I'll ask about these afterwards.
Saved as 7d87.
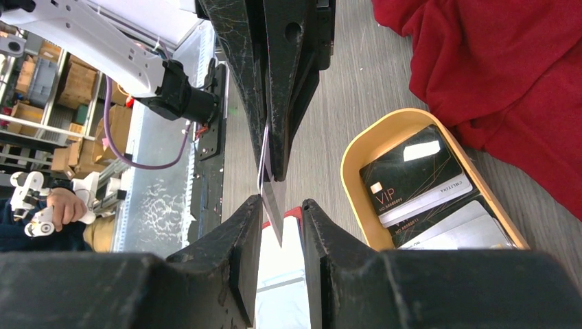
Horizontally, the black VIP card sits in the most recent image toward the right.
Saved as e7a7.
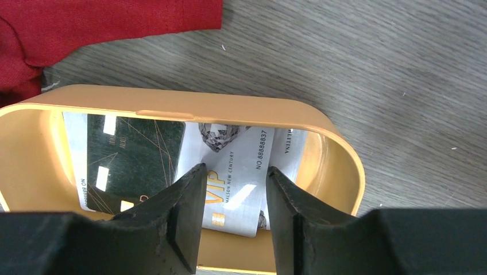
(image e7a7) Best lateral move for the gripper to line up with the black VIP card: left.
